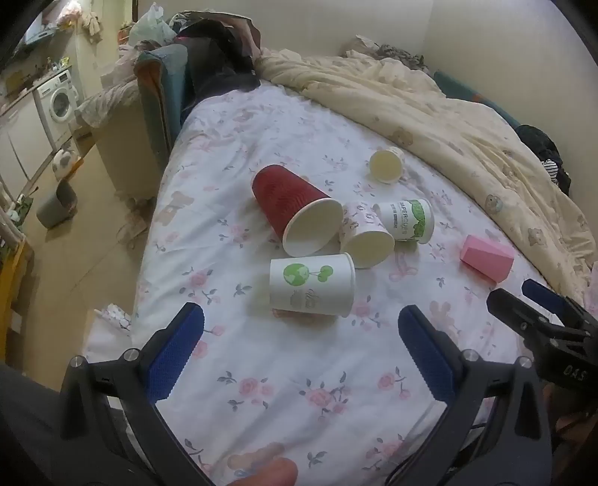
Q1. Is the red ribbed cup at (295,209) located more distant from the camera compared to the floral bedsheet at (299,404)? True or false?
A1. True.

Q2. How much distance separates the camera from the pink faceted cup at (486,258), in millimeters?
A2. Approximately 298 millimeters.

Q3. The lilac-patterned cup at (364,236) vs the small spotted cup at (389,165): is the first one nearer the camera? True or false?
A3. True.

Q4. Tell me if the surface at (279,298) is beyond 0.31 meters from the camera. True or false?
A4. False.

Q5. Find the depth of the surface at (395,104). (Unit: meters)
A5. Approximately 0.533 meters.

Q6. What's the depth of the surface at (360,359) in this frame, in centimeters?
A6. Approximately 22.6 centimeters.

